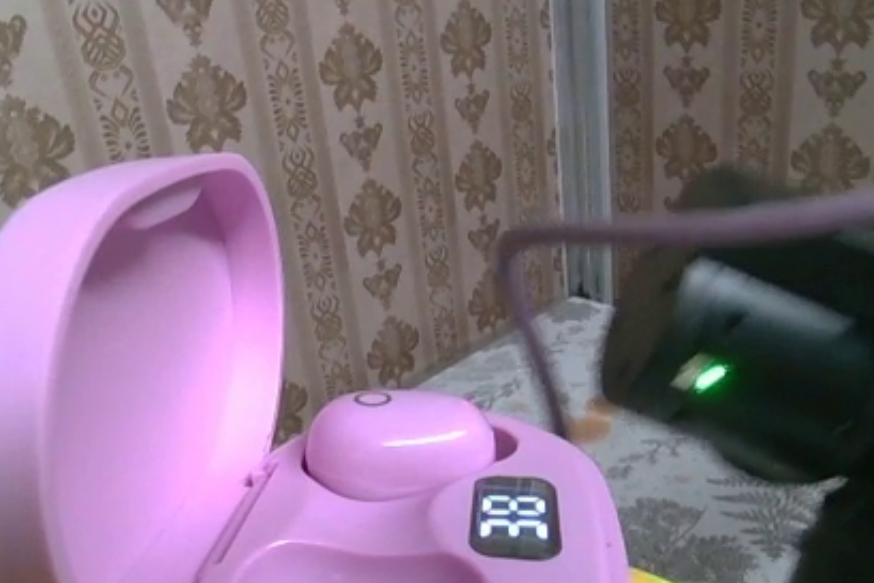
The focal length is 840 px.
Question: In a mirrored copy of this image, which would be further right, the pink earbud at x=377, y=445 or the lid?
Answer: the lid

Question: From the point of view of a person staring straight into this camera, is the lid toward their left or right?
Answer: right

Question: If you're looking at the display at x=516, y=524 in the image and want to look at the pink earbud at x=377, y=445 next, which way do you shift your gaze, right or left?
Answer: left

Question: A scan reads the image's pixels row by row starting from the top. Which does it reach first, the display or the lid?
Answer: the lid

